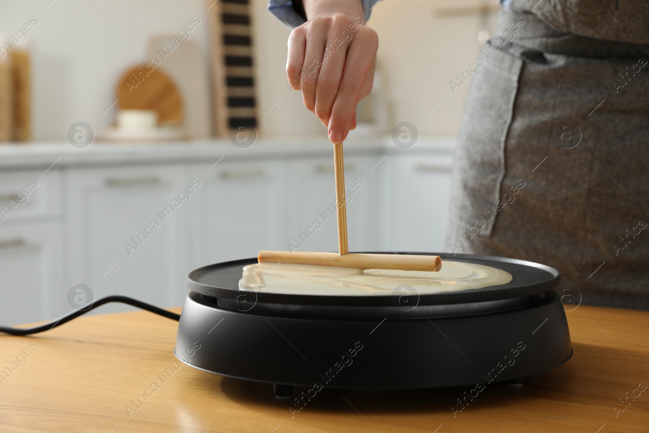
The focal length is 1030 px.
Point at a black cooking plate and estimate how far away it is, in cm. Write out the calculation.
Position in the image: (516, 287)
Opposite edges: (190, 287), (558, 282)
Size in pixels = sqrt((558 - 190)**2 + (287 - 282)**2) = 368 px
True size ~ 31.1 cm
Distance = focal length * true size / size in pixels = 1030 * 31.1 / 368 = 87.0 cm
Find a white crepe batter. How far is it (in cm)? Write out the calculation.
Position in the image: (367, 278)
Opposite edges: (239, 282), (509, 278)
Size in pixels = sqrt((509 - 239)**2 + (282 - 278)**2) = 270 px
True size ~ 24.2 cm
Distance = focal length * true size / size in pixels = 1030 * 24.2 / 270 = 92.3 cm
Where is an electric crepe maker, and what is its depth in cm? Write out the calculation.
Position in the image: (376, 330)
Opposite edges: (178, 334), (567, 330)
Size in pixels = sqrt((567 - 178)**2 + (334 - 330)**2) = 389 px
True size ~ 31.4 cm
Distance = focal length * true size / size in pixels = 1030 * 31.4 / 389 = 83.1 cm
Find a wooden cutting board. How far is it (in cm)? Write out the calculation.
Position in the image: (151, 94)
Opposite edges: (121, 76), (183, 114)
Size in pixels = sqrt((183 - 121)**2 + (114 - 76)**2) = 73 px
True size ~ 23.6 cm
Distance = focal length * true size / size in pixels = 1030 * 23.6 / 73 = 333.0 cm
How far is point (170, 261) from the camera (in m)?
2.824
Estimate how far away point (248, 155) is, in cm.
294.8
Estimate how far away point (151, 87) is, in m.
3.359
